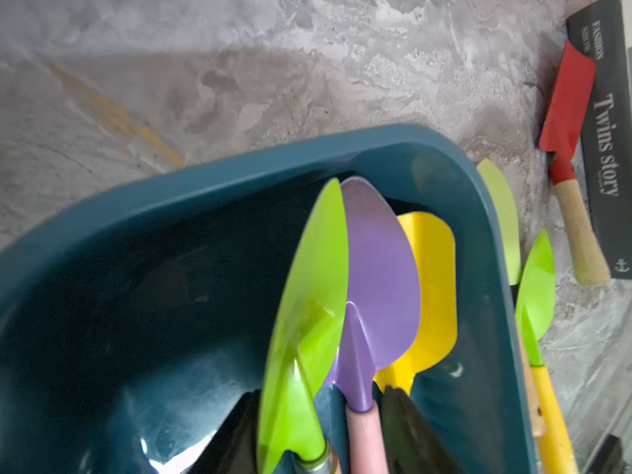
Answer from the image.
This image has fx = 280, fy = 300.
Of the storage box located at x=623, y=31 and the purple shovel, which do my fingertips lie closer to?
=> the purple shovel
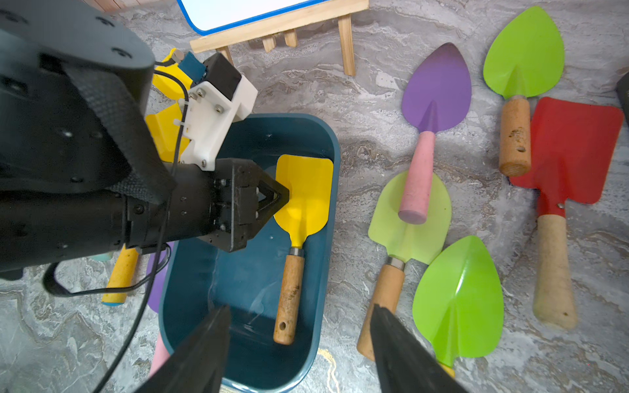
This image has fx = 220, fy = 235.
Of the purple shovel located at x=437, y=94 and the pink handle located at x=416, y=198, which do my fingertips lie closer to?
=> the pink handle
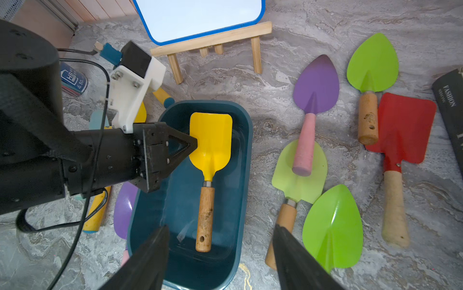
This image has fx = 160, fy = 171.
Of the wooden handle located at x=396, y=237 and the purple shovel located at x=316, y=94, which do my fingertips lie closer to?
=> the wooden handle
